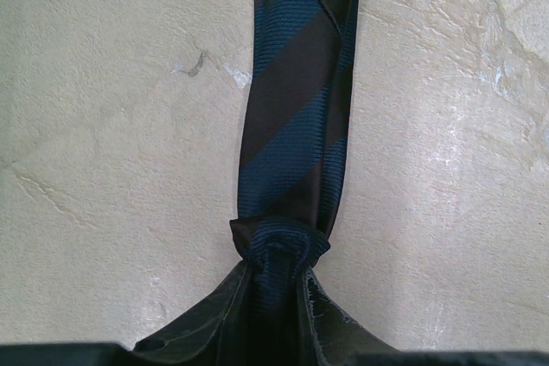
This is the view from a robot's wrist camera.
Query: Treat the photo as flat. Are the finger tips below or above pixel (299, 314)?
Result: above
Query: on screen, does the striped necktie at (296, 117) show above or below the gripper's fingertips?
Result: above
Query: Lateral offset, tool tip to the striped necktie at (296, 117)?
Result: right by 8 millimetres
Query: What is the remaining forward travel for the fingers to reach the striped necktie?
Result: 38 millimetres
